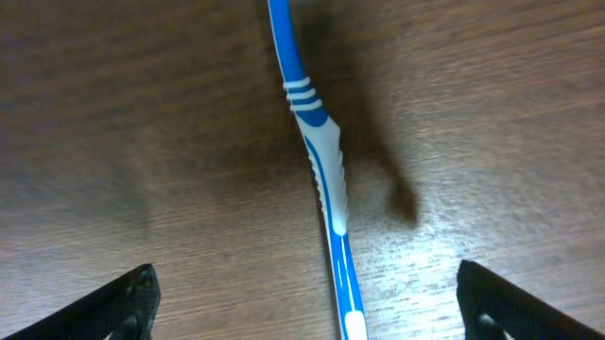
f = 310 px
distance from camera to the spot at pixel (x=347, y=37)?
9.6 cm
distance from camera to the spot at pixel (x=48, y=160)?
10.5 cm
Camera distance of the spot at pixel (x=562, y=122)?
10.3 cm
Is the spot at pixel (x=575, y=51) less than 5.5 cm away from where the picture was taken? Reply YES or NO.
NO
depth from camera for the spot at pixel (x=457, y=176)
10.8 cm
How distant is the spot at pixel (x=457, y=176) from the spot at pixel (x=41, y=123)?
14.4 cm
